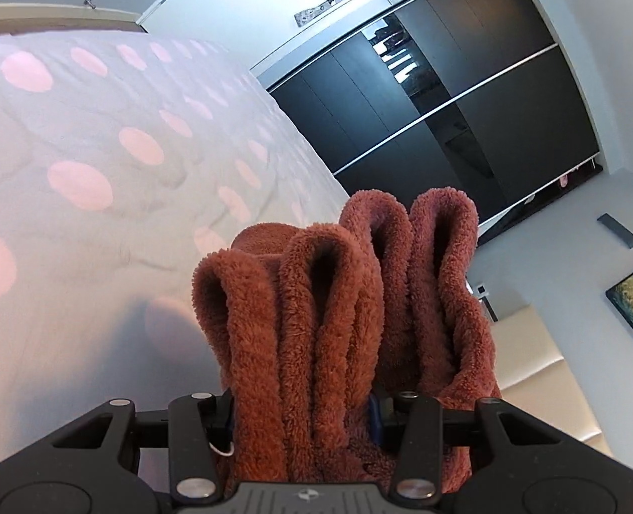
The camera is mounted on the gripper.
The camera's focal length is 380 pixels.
Comparing how far the point at (263, 163) and the point at (435, 40) are from the camera, the farther is the point at (435, 40).
From the lens, the point at (132, 119) is about 0.44 metres away.
The image puts the point at (410, 89) at a depth of 2.19 metres.
